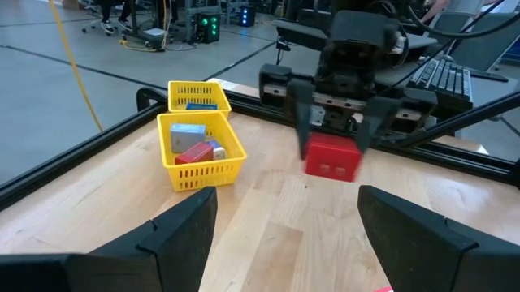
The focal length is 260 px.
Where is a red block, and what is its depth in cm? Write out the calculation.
Position in the image: (335, 155)
Edges: (307, 152), (359, 162)
Size in the image = sqrt((359 - 307)^2 + (162 - 152)^2) = 53 px
Real size ≈ 4.3 cm
Distance from the camera = focal length * real size / size in the image = 260 * 4.3 / 53 = 21.1 cm
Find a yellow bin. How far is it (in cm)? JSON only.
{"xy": [193, 175], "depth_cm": 35.8}
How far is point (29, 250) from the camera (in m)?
0.276
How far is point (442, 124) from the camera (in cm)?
50.1
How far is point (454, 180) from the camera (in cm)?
49.1
